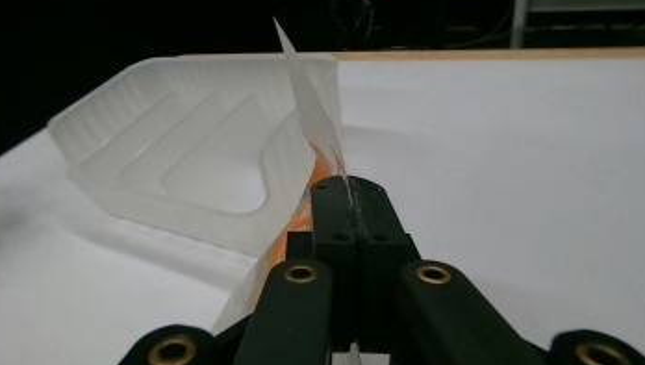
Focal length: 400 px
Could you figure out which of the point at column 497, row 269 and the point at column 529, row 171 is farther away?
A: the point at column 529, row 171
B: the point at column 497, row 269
A

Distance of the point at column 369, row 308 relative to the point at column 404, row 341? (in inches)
0.4 in

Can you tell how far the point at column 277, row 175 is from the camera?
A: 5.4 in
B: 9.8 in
B

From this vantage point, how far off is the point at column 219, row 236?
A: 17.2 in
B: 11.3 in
B

